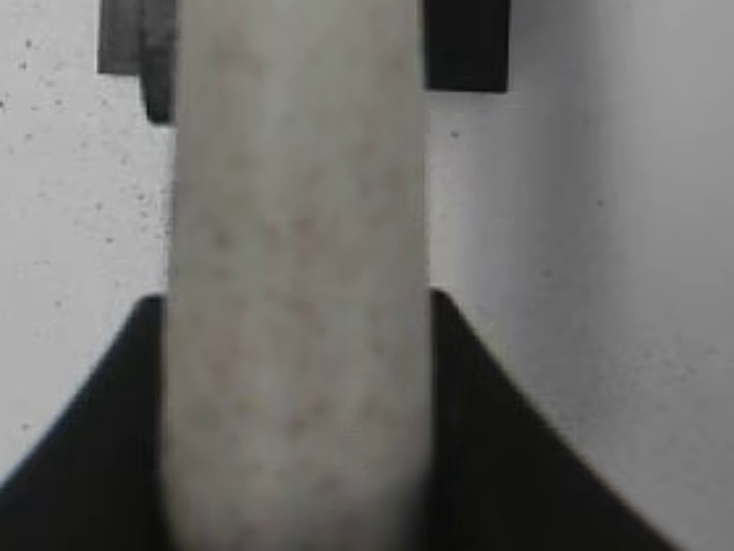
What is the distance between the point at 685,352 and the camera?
0.255m

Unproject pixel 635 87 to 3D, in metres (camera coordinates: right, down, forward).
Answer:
(0.051, -0.036, 0.244)

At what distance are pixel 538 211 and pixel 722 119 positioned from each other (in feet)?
0.126

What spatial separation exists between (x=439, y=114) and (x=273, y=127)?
16.2cm

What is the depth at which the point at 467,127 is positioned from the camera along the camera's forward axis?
246 mm

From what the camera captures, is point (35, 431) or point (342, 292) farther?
point (35, 431)

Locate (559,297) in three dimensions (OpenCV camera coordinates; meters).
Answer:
(0.037, 0.004, 0.253)

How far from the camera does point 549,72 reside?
0.801 feet

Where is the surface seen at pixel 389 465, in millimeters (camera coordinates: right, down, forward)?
(1, 13, 90)

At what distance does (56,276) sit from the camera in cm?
25.3

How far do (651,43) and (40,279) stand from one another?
12.7 cm

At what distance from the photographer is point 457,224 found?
0.820 ft

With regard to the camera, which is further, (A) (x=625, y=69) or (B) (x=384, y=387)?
(A) (x=625, y=69)

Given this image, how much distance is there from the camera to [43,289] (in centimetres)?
25.3

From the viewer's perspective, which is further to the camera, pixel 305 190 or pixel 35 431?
pixel 35 431

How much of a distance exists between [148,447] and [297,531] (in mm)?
14

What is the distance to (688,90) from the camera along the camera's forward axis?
244mm

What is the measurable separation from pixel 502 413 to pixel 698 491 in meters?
0.173

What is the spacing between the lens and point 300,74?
86 millimetres

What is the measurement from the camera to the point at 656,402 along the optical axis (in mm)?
257
